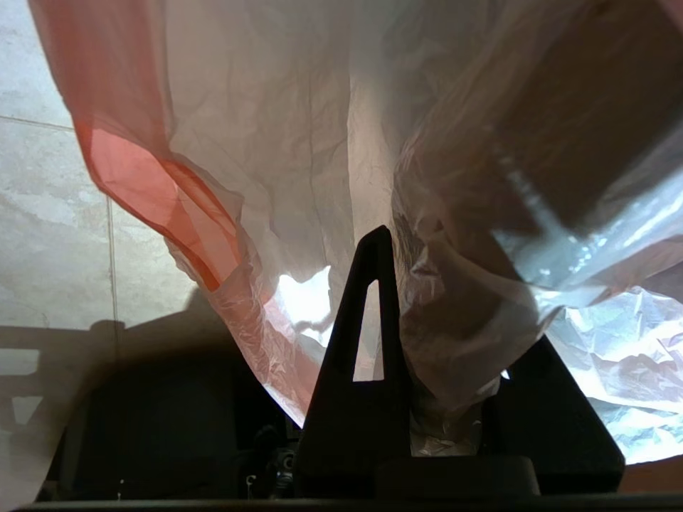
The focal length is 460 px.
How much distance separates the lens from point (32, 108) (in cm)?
33.2

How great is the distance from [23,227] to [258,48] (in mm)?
299

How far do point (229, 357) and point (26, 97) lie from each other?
1.081ft

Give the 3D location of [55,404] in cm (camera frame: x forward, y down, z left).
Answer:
(62.7, 19.4, 37.1)

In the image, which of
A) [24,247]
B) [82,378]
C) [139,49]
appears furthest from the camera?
[82,378]

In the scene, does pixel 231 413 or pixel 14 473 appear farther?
pixel 14 473

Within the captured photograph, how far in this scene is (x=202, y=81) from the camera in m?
0.24

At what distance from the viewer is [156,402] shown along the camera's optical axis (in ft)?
1.66

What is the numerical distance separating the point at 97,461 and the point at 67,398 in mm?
185

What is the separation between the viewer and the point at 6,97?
0.32 meters

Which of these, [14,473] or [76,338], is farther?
[14,473]

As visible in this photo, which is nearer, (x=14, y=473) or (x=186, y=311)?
(x=186, y=311)

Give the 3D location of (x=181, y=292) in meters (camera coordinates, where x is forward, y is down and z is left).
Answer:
(0.503, 0.039, 0.169)

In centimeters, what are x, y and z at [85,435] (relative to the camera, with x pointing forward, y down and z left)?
(50.8, 19.1, 27.1)

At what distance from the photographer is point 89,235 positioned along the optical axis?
42.8cm

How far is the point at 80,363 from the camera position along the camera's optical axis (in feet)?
1.85

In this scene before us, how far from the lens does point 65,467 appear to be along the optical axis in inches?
20.03

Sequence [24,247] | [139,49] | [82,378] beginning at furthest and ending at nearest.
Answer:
[82,378], [24,247], [139,49]

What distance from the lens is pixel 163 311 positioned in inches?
20.48

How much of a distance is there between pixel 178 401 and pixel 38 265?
0.19 meters

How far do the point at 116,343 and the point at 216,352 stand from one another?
110 millimetres

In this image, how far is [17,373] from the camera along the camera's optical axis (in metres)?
0.57

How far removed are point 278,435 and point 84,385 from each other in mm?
311
